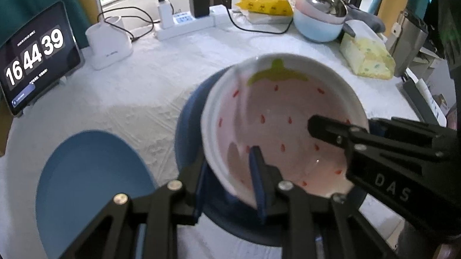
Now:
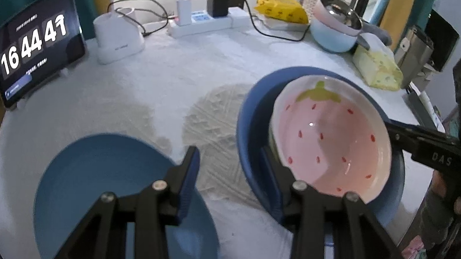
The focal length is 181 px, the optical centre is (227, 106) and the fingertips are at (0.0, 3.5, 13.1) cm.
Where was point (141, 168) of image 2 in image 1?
[117, 160]
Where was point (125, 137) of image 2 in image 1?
[103, 132]
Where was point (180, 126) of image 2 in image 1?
[155, 123]
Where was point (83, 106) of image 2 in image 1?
[77, 109]
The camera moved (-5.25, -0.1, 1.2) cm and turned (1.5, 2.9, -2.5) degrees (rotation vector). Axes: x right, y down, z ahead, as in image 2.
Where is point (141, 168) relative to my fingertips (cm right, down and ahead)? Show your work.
Same point in image 1: (117, 160)
Lens distortion: too large to triangulate
Depth: about 14.7 cm
Right of the camera: about -8.0 cm
Down from the camera: about 5.7 cm
From the fingertips = (right, down, depth) - fingertips = (-8.0, 5.7, 14.7) - (0.0, 3.5, 13.1) = (-8.0, 2.2, 1.6) cm
Is that point where the fingertips would close? no
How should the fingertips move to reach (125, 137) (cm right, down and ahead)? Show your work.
Same point in image 1: (103, 132)
Lens distortion: too large to triangulate
Depth: about 14.0 cm
Right of the camera: about -9.0 cm
Down from the camera: about 2.7 cm
From the fingertips = (right, down, depth) - fingertips = (-9.0, 2.7, 14.0) - (0.0, 3.5, 13.1) = (-9.0, -0.8, 0.9) cm
Is that point where the fingertips would close? no
